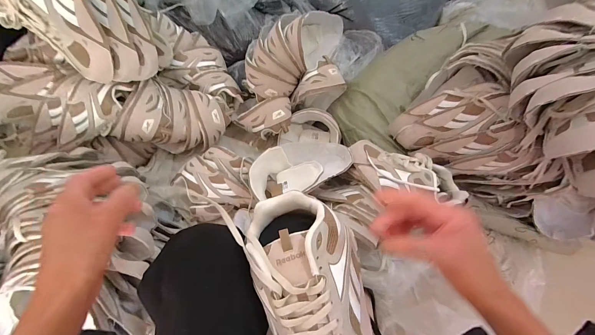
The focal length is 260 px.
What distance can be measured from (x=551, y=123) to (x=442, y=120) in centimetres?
17.2

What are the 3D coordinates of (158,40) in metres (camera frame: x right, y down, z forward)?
(-0.345, -0.314, 0.648)

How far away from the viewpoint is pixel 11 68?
0.546 m

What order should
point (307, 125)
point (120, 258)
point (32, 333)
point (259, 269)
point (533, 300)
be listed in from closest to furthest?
1. point (32, 333)
2. point (259, 269)
3. point (120, 258)
4. point (533, 300)
5. point (307, 125)

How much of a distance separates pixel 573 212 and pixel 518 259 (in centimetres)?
14.4

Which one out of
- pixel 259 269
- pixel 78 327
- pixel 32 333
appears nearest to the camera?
pixel 32 333

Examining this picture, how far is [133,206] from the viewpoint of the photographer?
258mm

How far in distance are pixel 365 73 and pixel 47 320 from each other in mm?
808

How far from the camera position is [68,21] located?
0.448 m

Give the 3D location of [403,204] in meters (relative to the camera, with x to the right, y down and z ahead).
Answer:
(0.097, 0.034, 0.239)

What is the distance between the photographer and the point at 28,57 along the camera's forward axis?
1.828 ft

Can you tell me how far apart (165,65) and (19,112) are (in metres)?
0.329

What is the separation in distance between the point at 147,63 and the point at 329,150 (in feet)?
1.488

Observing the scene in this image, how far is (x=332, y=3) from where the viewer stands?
0.910 m

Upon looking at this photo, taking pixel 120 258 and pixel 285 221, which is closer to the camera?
pixel 285 221

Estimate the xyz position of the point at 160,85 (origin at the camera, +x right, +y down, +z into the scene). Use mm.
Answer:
(-348, -209, 663)

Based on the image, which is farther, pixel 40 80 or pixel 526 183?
pixel 40 80

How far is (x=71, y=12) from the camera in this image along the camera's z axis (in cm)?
43.7

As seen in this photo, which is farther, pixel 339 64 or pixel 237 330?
pixel 339 64

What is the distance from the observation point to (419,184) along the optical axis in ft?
1.625

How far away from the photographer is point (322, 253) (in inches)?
11.32

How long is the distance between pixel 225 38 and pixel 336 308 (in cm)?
87.9

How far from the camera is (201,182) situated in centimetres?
63.4
